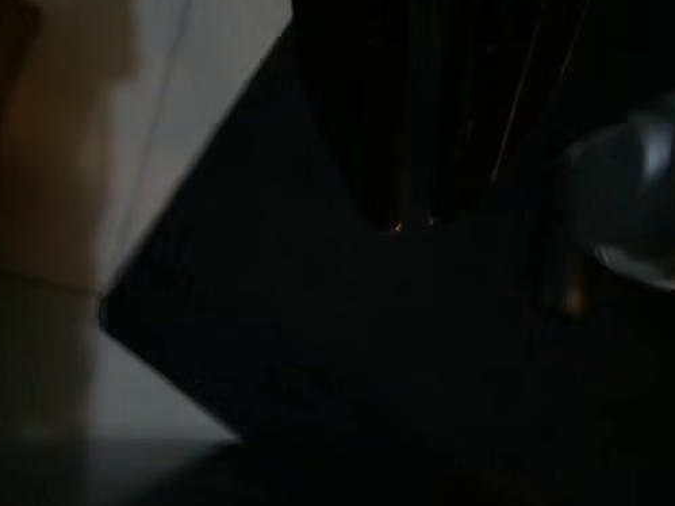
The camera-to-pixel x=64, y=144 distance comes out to 86.3 cm.
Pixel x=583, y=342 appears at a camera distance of 53.8 cm.
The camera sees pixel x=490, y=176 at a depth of 8.8 cm.
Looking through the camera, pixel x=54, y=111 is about 87.6 cm away.
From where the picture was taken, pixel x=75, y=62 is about 87.1 cm away.
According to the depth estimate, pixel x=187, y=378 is 70.1 cm from the camera.
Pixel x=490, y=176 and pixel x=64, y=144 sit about 90.8 cm from each other.
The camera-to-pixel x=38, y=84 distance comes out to 89.4 cm.
